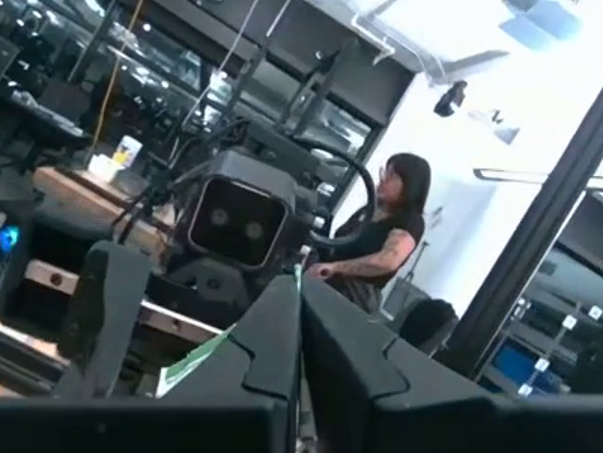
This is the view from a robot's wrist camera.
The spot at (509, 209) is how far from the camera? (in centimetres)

The spot at (509, 209) sits about 408.7 cm away.

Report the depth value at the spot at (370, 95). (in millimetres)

4712 mm, roughly.

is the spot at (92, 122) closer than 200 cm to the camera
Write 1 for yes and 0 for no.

0

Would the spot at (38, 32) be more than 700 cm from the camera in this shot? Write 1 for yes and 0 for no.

0

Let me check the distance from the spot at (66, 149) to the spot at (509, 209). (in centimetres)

Best guess: 363.5 cm.

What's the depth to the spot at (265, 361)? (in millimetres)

About 67 mm from the camera.

